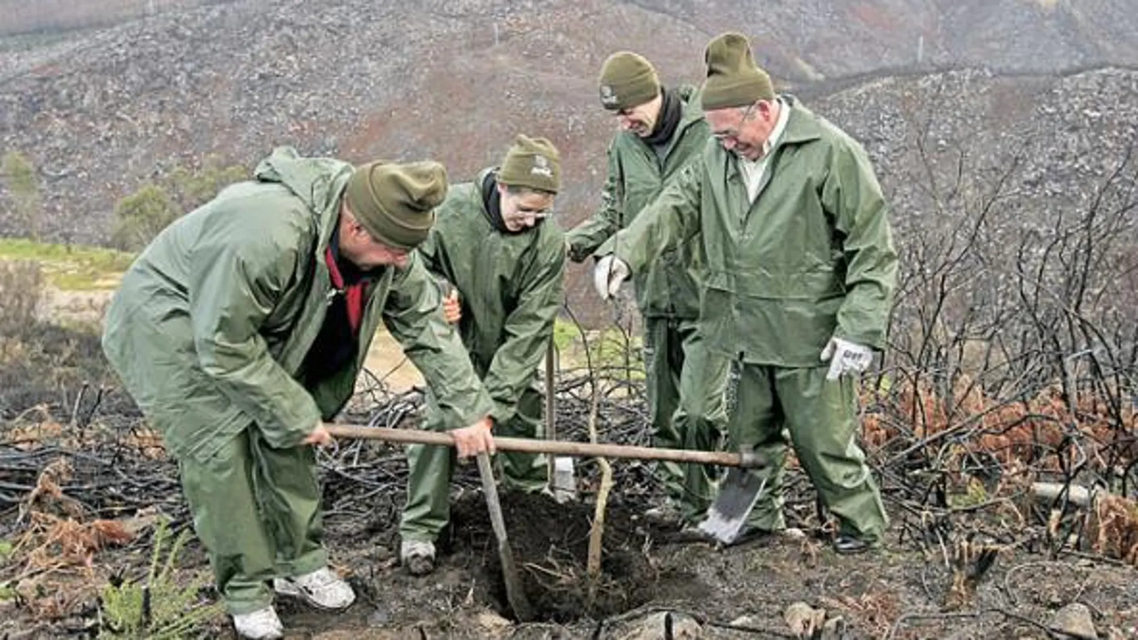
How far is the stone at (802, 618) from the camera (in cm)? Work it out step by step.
Edges: (783, 618), (826, 618)
True size ≈ 13.8 cm
Apparent size = 826 - 783 = 43 px
Focal length ≈ 1230 px
Distance from the camera = focal length · true size / apparent size = 1230 · 13.8 / 43 = 394.7 cm
